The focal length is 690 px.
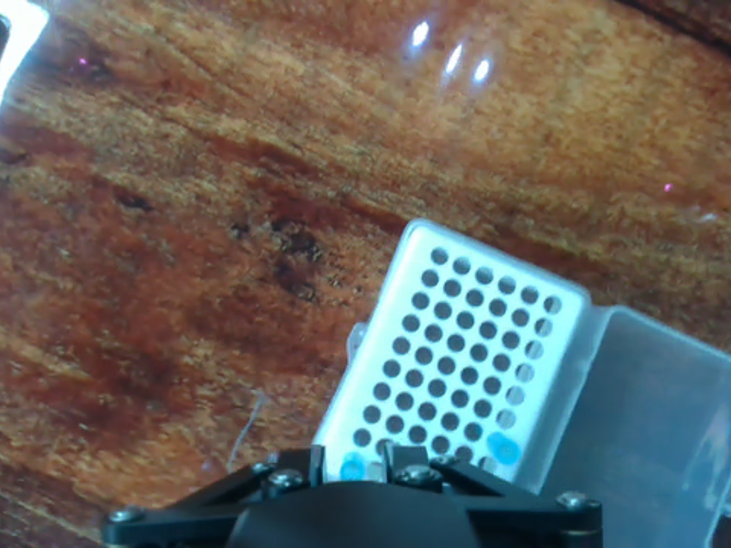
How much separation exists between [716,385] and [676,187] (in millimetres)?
101

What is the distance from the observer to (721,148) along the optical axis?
0.356 meters

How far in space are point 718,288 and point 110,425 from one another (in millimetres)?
314

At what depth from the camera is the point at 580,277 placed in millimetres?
351

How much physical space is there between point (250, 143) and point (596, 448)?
0.761ft

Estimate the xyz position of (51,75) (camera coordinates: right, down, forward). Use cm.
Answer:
(-16.2, -10.2, 35.5)

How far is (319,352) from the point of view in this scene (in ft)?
1.141

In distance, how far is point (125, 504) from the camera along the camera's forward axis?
1.123 feet

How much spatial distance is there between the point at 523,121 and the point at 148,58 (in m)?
0.196

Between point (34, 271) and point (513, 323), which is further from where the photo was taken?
point (34, 271)

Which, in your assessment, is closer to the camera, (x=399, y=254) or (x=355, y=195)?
(x=399, y=254)

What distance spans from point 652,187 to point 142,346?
0.272m

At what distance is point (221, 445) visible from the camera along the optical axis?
1.130ft

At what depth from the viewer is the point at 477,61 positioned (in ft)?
1.172

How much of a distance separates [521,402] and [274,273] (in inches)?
5.43

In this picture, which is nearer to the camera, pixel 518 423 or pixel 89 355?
pixel 518 423

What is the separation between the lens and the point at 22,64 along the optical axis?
0.355 metres

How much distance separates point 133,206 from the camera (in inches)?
13.84

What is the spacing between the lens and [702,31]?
359mm

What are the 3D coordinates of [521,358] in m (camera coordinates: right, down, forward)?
(0.066, 0.036, 0.292)

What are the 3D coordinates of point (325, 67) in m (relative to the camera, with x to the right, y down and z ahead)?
(-0.021, -0.107, 0.357)
